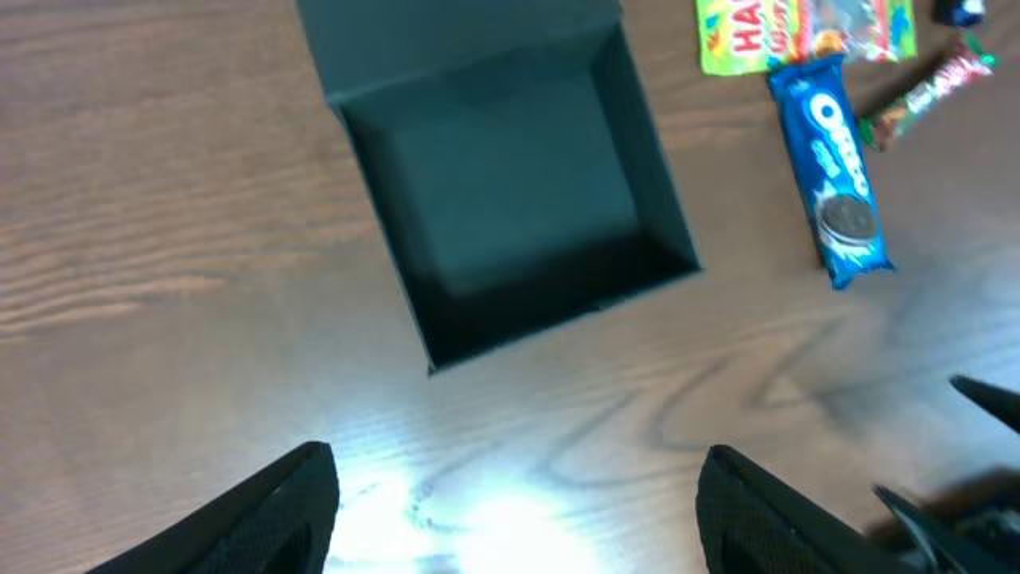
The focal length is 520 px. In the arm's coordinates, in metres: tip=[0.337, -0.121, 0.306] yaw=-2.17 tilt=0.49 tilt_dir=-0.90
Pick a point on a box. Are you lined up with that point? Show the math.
Box: at (486, 96)
Where the gripper would land: (450, 333)
Gap right in the image ≈ 0.026 m
Gap up in the image ≈ 0.182 m
Image right, in the arm's axes = (cos(yaw), sin(yaw)) = (cos(-2.17), sin(-2.17)) = (-0.564, -0.826)
Image up, in the arm's axes = (-sin(yaw), cos(yaw)) = (0.826, -0.564)
Move = gap right × image right + gap up × image up = 0.026 × (-0.564, -0.826) + 0.182 × (0.826, -0.564) = (0.136, -0.124) m
New position = tip + move = (0.337, -0.121) + (0.136, -0.124) = (0.473, -0.245) m
Length of the move = √(0.136² + (-0.124)²) = 0.184 m
Lined up (within 0.02 m)? 0.184 ≥ 0.02, so no
